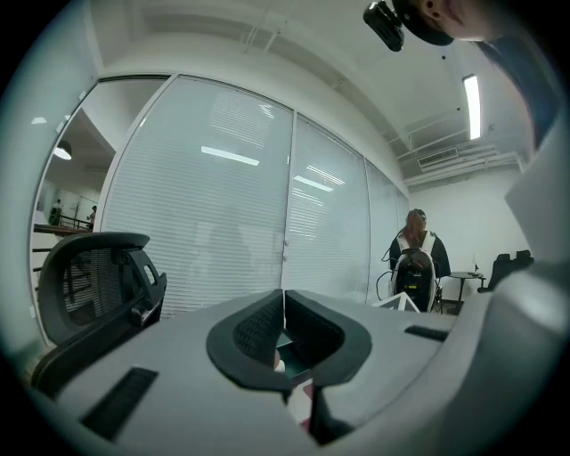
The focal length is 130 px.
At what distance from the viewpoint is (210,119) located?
2.228 ft

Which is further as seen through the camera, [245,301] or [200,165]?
[200,165]

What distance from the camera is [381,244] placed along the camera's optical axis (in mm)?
1591

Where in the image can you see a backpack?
(415, 263)

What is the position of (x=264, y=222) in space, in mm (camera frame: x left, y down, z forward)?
(125, -26, 811)

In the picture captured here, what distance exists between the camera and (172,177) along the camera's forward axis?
568 mm

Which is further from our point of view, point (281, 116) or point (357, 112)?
point (357, 112)

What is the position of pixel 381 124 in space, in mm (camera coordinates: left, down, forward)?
(-2098, -2218, 2105)

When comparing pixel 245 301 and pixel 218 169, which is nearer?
pixel 245 301

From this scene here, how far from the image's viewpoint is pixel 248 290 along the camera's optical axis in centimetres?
72.3

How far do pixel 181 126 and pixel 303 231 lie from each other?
41.91 inches

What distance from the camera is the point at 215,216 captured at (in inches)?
26.59

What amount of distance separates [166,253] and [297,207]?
33.23 inches

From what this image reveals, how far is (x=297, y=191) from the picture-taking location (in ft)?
3.158

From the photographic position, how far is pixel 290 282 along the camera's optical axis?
2.822ft

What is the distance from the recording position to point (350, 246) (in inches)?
47.81

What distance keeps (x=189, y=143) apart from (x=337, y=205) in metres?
1.226

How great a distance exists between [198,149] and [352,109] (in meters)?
2.621
